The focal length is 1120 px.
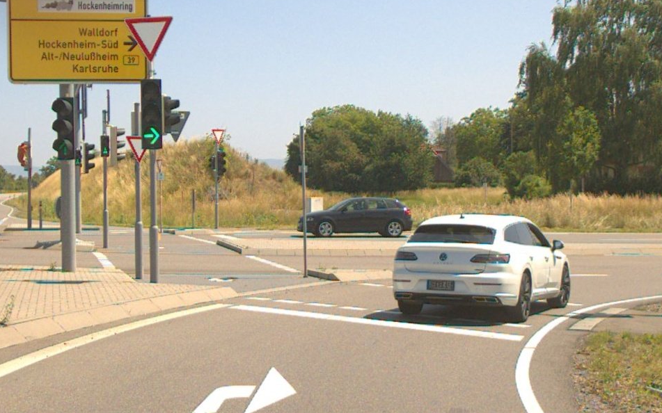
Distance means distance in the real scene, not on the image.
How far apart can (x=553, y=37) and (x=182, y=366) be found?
7054cm

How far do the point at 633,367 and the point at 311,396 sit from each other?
3920 millimetres

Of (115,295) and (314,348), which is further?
(115,295)

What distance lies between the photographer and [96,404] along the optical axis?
822 centimetres

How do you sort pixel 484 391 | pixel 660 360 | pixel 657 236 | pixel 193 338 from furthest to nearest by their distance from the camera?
pixel 657 236 → pixel 193 338 → pixel 660 360 → pixel 484 391

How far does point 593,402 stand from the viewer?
915cm

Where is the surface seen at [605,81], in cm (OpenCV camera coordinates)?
(1898, -827, 7966)

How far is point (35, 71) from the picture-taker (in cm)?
2081

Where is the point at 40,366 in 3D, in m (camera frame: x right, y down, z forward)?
(-2.66, 1.40, 10.12)

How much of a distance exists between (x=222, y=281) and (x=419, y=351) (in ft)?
32.4

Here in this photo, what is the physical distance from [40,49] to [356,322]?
367 inches

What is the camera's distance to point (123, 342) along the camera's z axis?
473 inches

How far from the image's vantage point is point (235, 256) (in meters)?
29.8

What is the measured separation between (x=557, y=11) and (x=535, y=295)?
6336 cm

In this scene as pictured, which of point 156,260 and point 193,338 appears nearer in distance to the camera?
point 193,338

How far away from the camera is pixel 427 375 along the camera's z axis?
10.3 m

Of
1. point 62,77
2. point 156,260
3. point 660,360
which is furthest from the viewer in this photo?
point 156,260

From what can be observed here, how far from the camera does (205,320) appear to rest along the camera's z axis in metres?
14.6

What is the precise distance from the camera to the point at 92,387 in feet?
29.6

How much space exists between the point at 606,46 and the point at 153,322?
217 ft

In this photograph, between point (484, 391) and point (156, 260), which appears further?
point (156, 260)

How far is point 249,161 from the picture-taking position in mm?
76986

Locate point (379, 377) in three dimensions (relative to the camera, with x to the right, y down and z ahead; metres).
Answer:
(0.42, 1.45, 10.02)
